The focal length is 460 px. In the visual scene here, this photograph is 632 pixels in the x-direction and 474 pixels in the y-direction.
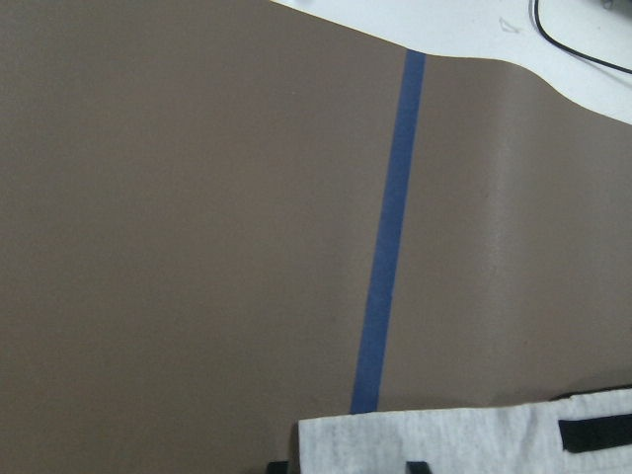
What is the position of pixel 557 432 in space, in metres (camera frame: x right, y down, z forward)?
(0.093, 0.074, 0.177)

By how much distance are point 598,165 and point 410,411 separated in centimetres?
16.6

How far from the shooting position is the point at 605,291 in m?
0.21

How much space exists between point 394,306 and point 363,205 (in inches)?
1.77

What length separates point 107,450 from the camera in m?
0.15

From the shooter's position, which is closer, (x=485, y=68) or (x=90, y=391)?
(x=90, y=391)

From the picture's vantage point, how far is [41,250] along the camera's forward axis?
0.16 meters

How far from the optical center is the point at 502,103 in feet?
0.76

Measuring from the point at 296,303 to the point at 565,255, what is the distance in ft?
0.43

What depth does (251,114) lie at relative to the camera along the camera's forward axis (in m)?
0.20

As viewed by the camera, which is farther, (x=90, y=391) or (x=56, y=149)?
(x=56, y=149)

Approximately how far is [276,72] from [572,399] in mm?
188

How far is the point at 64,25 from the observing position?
0.640ft

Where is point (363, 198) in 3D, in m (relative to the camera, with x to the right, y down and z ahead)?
(0.021, -0.018, 0.200)

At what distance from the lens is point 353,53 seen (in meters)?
0.23

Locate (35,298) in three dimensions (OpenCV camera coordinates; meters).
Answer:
(-0.097, 0.020, 0.158)

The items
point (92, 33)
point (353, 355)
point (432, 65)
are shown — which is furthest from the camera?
point (432, 65)

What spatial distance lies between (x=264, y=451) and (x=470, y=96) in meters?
0.19

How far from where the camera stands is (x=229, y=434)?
0.16 meters

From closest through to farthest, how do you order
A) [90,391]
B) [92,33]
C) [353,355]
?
1. [90,391]
2. [353,355]
3. [92,33]

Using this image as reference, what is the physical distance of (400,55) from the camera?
0.759 ft

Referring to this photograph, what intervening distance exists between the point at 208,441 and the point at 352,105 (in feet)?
0.50

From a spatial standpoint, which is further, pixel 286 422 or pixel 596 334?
pixel 596 334
